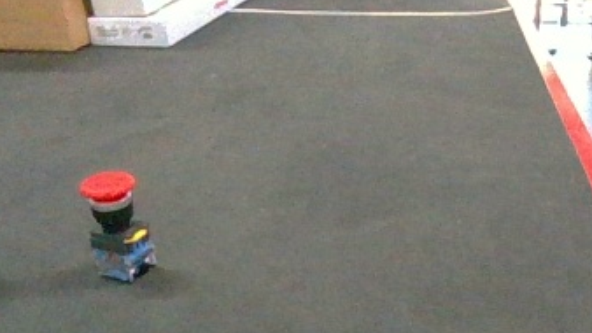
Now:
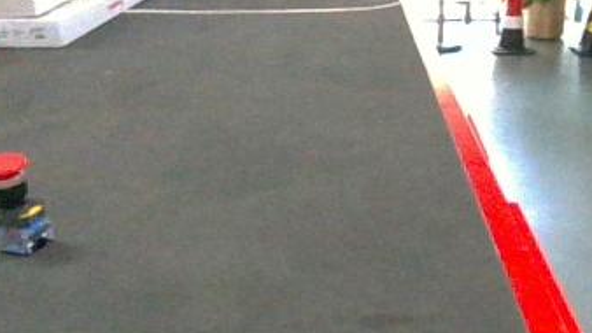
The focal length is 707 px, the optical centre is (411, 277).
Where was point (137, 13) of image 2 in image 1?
[242, 12]
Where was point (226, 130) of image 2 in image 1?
[335, 145]
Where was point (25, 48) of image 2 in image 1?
[133, 47]
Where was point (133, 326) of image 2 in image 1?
out of view
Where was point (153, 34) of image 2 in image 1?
[258, 35]
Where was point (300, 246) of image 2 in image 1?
[421, 288]
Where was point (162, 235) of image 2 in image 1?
[270, 267]
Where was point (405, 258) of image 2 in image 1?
[541, 311]
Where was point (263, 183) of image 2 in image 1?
[377, 209]
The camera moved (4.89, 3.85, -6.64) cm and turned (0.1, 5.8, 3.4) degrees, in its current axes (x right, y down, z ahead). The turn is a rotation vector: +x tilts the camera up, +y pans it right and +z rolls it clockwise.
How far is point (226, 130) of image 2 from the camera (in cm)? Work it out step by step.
In image 1: (335, 145)
Lens distortion: small
With the camera's turn undone = (335, 145) rotated by (-0.1, -5.8, -3.4) degrees = (254, 151)
Parallax in x = 254 - 226 = 28 px
Pixels from centre = 254 - 411 = -157 px
Depth = (focal length · move right - pixels from centre · move ahead) / parallax = (707 · 4.89 - (-157) · (-6.64)) / 28 = (3457.23 - 1042.48) / 28 = 2414.75 / 28 = 86.2 cm
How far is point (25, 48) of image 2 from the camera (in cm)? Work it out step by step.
In image 1: (133, 47)
Lens distortion: small
With the camera's turn undone = (133, 47) rotated by (-0.1, -5.8, -3.4) degrees = (33, 57)
Parallax in y = 57 - 48 = 9 px, too small to triangulate
Estimated depth ≈ 120.2 cm
